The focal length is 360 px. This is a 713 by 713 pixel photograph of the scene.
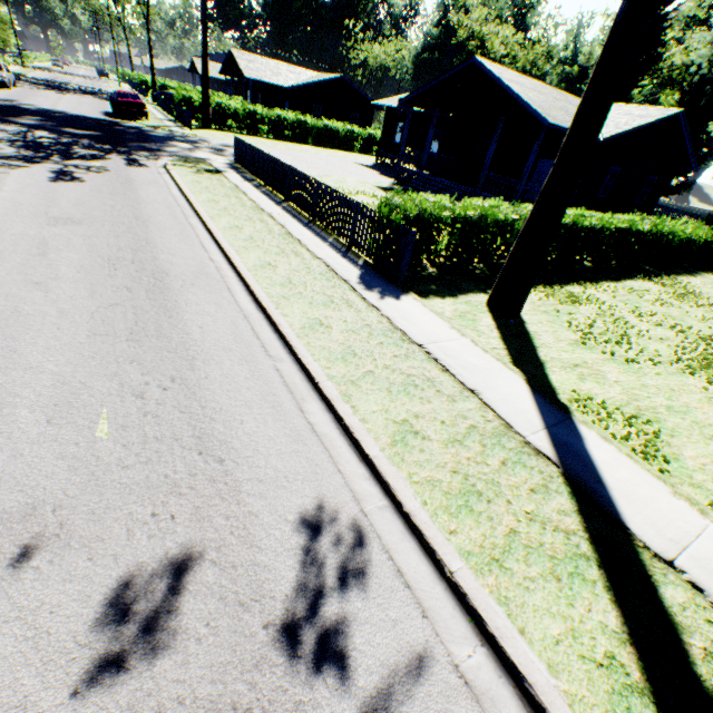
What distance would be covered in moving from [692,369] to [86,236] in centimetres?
1328

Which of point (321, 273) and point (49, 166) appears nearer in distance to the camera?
point (321, 273)

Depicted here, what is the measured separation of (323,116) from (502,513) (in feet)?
157

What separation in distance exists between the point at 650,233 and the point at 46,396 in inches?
793

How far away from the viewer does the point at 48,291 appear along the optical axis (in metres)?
5.61

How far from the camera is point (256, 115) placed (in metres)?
32.9

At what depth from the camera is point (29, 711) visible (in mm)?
2037

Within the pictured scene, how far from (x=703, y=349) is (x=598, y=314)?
240 cm

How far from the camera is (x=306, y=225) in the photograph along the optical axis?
11.1 meters

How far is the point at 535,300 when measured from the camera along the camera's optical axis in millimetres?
9578

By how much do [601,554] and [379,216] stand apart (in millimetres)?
7603

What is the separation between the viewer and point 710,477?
4852 millimetres

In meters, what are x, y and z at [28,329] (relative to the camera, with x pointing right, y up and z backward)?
(-4.39, 0.37, -4.77)

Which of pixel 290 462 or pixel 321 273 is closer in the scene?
pixel 290 462

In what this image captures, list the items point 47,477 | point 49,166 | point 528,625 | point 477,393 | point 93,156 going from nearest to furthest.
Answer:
point 528,625 < point 47,477 < point 477,393 < point 49,166 < point 93,156

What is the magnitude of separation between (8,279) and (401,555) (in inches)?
280

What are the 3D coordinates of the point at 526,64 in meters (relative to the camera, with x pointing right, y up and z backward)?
(28.92, 49.78, -60.69)

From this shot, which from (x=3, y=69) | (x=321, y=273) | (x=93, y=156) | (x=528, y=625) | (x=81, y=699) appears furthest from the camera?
(x=3, y=69)

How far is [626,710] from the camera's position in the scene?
2.47m

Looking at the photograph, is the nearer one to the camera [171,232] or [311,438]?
[311,438]

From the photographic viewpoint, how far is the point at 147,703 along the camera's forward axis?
7.06 ft

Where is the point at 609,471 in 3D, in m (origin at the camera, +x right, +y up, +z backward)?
(3.15, -1.43, -4.43)

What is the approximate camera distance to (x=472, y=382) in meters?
5.52
